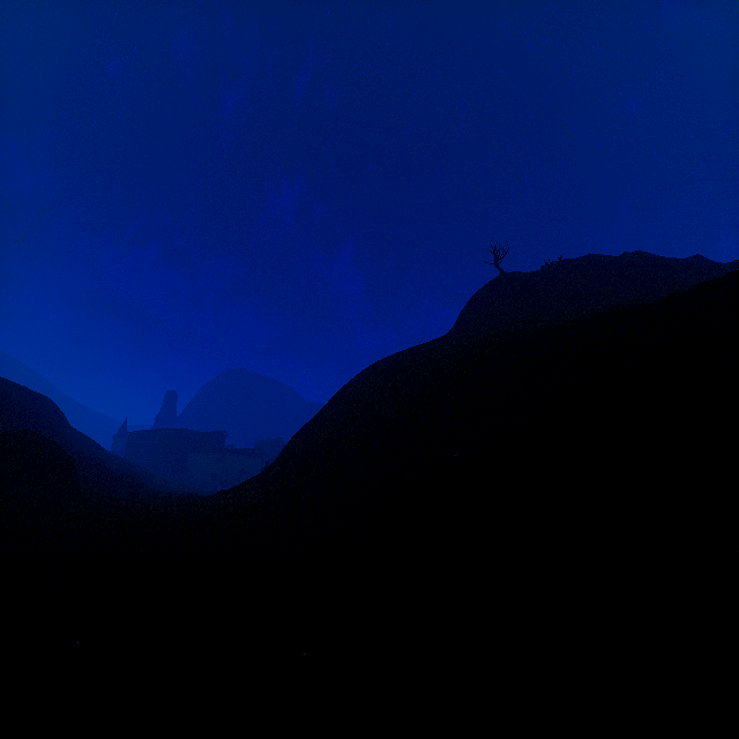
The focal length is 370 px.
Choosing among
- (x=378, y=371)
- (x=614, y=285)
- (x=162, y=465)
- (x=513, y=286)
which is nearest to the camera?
(x=378, y=371)

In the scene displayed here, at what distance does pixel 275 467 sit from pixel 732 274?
21.7m

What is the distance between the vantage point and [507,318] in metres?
28.0

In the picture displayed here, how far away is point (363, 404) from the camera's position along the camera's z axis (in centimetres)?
2184

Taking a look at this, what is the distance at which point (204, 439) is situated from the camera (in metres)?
78.8

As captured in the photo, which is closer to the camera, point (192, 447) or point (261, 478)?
point (261, 478)

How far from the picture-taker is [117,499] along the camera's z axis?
21.6m

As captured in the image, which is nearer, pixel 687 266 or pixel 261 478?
pixel 261 478

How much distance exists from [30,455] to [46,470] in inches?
42.8

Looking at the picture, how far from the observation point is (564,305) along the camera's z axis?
26.3 meters

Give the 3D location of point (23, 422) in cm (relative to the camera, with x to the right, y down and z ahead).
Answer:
(-3068, 466, 3278)

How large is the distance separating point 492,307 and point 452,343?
10564 millimetres

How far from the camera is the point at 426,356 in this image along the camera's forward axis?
74.2ft

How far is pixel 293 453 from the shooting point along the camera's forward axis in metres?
21.6

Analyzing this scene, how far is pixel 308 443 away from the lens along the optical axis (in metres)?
21.5

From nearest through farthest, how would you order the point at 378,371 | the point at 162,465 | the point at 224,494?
the point at 224,494, the point at 378,371, the point at 162,465

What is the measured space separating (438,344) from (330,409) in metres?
8.31

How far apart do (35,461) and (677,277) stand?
42.1m

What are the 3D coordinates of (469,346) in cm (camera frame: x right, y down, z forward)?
(522, -118, 1930)

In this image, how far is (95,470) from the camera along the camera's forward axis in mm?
31641

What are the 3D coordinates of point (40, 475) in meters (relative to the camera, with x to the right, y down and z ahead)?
(-16.52, 5.31, 18.58)

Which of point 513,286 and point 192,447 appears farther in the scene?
point 192,447

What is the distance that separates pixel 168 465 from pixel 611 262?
77.2 meters
